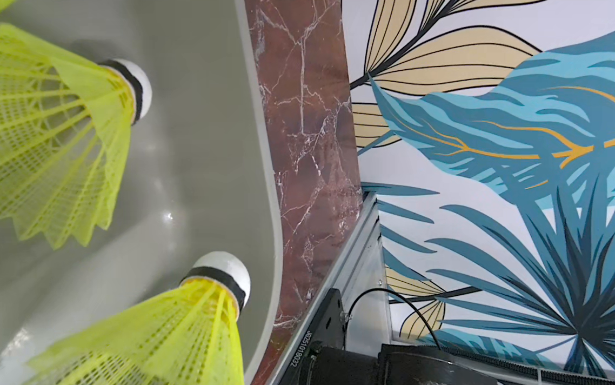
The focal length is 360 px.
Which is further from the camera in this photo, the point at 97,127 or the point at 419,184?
the point at 419,184

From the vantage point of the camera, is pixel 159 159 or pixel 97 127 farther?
pixel 159 159

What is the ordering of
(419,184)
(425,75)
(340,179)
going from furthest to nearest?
(419,184) > (425,75) > (340,179)

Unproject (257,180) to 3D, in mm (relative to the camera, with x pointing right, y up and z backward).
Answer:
(-25, 5, -174)

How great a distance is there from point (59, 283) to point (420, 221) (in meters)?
0.544

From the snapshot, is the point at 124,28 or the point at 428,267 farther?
the point at 428,267

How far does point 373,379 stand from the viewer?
12.19 inches

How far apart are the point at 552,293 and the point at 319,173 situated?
0.399 meters

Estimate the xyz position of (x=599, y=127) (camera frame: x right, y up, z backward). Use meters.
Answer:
(0.317, 0.064, -0.477)

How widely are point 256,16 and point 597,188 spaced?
1.479 ft

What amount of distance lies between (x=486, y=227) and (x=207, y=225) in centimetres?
48.7

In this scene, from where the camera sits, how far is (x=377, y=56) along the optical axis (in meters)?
0.530

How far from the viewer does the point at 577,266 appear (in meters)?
0.545

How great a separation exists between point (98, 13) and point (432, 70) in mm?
443

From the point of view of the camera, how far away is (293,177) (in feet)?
1.131

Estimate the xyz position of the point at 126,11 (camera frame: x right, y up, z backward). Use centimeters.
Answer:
(-8.5, 7.9, -16.3)

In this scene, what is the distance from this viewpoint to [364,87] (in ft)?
1.816

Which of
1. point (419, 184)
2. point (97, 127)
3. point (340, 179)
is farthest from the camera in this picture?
point (419, 184)

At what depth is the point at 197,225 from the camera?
7.55 inches

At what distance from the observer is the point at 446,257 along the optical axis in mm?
613

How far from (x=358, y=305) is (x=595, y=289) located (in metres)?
0.309

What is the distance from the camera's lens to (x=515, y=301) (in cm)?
59.9

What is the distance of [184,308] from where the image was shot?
103 millimetres
